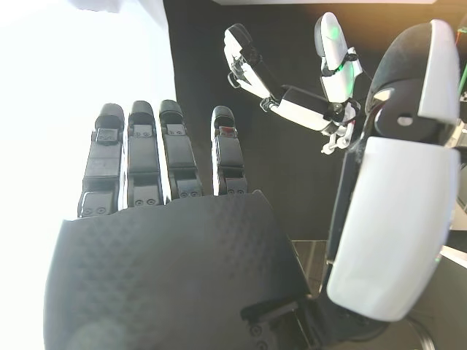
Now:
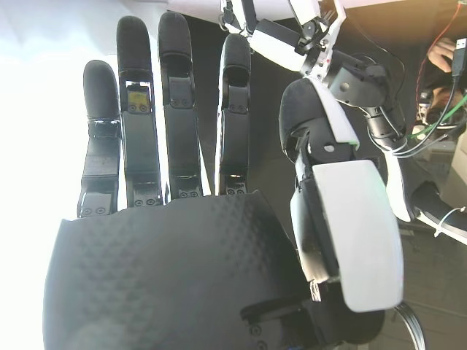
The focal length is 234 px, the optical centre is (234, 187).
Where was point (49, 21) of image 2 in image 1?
out of view
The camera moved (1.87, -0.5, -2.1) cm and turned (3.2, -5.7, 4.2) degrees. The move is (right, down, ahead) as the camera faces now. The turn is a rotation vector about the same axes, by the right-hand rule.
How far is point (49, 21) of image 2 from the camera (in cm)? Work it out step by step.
In image 1: out of view, so can't triangulate
Depth by eye ≈ 38.1 cm
